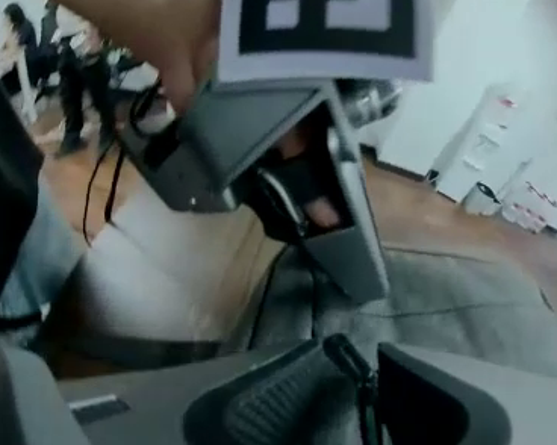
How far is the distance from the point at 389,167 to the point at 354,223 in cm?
213.4

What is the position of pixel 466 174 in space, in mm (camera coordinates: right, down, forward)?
(1704, -472, 1611)

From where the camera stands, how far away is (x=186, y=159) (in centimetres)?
11.9

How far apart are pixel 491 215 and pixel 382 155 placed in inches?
56.69

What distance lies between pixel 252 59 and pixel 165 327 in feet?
0.72

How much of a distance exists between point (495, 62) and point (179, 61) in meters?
2.38

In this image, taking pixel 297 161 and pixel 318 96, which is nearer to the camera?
pixel 318 96

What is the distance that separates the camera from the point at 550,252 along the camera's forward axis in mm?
1476

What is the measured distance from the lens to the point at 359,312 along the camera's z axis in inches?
5.22

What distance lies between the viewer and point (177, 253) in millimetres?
257

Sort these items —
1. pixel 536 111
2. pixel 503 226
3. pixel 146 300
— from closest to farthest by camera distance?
pixel 146 300 → pixel 536 111 → pixel 503 226

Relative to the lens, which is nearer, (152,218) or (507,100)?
(152,218)

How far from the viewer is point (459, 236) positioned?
144.7 cm

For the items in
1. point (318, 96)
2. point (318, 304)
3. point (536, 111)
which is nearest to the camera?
point (318, 96)

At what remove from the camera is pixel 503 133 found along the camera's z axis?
127.1 cm

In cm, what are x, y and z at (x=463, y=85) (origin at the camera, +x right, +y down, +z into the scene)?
(142.6, -118.0, 129.4)

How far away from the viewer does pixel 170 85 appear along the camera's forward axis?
0.12 metres

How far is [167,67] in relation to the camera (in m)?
0.11

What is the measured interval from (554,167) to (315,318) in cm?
326.4

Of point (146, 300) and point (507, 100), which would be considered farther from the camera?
point (507, 100)

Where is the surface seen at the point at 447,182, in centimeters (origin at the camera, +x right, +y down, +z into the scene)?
(156.4, -40.3, 174.5)

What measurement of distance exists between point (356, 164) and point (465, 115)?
2.25 metres

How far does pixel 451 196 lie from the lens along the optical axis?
178.6 centimetres
